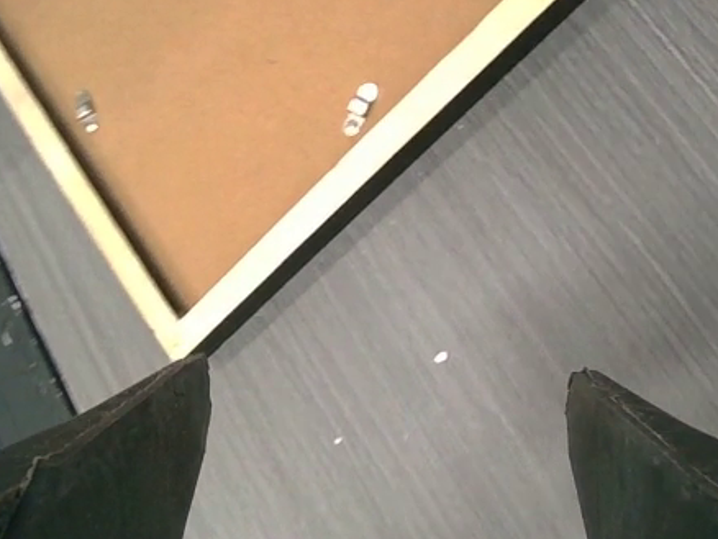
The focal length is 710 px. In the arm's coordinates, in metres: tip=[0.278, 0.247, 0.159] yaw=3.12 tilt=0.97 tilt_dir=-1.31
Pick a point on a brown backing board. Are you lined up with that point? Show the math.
Brown backing board: at (215, 13)
Spot straight below the gripper: (524, 353)
Gap right in the picture ≈ -0.142 m
Gap up in the picture ≈ 0.156 m
Picture right, in the arm's axes = (cos(yaw), sin(yaw)) = (cos(3.12), sin(3.12)) = (-1.000, 0.022)
Picture up, in the arm's axes = (-sin(yaw), cos(yaw)) = (-0.022, -1.000)
Move = gap right * picture right + gap up * picture up = -0.142 * (-1.000, 0.022) + 0.156 * (-0.022, -1.000) = (0.139, -0.159) m
Target = tip + move = (0.278, 0.247) + (0.139, -0.159) = (0.417, 0.088) m
Length of the move = sqrt(0.139^2 + (-0.159)^2) = 0.211 m
Lined up (within 0.02 m)? 0.211 >= 0.02, so no
